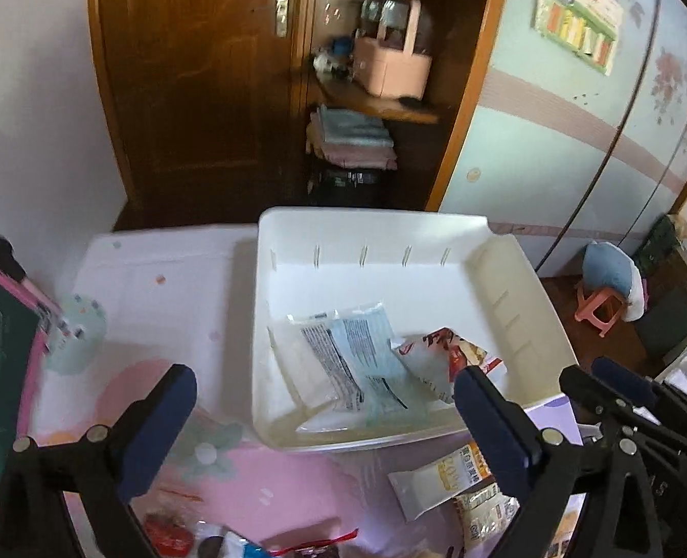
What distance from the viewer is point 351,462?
0.26 metres

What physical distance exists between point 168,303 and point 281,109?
116.1 cm

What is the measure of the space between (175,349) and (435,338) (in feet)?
0.91

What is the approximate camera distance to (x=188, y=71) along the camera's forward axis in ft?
3.17

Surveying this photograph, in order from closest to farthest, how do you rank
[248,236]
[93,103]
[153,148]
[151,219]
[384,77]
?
[248,236] → [384,77] → [93,103] → [153,148] → [151,219]

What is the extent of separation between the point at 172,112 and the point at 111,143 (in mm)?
355

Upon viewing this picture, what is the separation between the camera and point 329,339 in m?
0.30

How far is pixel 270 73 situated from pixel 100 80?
0.77m

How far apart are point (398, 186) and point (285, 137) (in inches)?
23.47

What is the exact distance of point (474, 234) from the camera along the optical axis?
15.83 inches

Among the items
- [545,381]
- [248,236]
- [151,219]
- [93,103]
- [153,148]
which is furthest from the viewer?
[151,219]

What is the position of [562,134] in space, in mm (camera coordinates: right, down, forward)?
(742, -479, 779)

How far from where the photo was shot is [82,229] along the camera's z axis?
0.93 meters

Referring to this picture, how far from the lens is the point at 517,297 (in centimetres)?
35.8

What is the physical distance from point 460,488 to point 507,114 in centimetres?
89.6

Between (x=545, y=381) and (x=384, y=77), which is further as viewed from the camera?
(x=384, y=77)

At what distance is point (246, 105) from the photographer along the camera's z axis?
1.15 metres

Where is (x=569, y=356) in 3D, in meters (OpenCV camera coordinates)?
(0.244, 0.081, 0.265)

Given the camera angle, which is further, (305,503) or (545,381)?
(545,381)

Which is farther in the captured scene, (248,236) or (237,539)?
(248,236)

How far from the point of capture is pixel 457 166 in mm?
849

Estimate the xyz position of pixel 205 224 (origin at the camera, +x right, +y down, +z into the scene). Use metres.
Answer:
(-0.652, -0.263, 1.374)

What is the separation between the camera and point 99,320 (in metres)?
0.30
